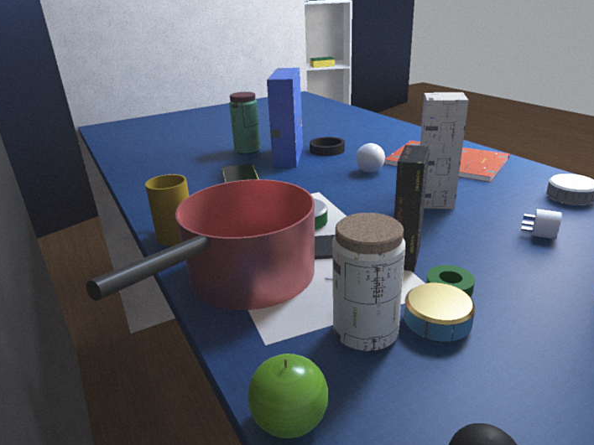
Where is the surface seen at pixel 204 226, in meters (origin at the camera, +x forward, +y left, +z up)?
(0.746, 0.150, -0.007)

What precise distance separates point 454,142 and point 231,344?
1.752 feet

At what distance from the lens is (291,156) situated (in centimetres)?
111.8

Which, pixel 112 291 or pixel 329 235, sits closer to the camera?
pixel 112 291

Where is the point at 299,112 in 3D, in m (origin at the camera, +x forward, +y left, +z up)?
(1.171, -0.005, 0.278)

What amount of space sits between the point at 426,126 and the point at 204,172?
0.55 m

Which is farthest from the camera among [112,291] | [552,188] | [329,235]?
[552,188]

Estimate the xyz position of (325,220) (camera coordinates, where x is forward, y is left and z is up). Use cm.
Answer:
(83.7, -5.1, 0.3)

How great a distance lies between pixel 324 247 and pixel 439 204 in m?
0.27

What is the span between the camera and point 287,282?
25.01 inches

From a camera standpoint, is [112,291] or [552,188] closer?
[112,291]

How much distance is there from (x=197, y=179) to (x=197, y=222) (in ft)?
1.25

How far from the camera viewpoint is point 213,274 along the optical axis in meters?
0.62

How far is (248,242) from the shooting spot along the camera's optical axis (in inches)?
23.00

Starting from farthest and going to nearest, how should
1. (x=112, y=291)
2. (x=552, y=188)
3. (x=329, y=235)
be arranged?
1. (x=552, y=188)
2. (x=329, y=235)
3. (x=112, y=291)

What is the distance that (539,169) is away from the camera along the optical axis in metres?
1.05

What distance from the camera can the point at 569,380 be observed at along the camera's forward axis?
0.50 metres

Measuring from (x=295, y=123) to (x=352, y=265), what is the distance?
0.67 metres

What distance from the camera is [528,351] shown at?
1.777ft

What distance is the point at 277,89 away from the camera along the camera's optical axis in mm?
1049

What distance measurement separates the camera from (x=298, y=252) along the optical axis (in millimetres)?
630

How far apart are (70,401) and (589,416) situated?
1.24 m
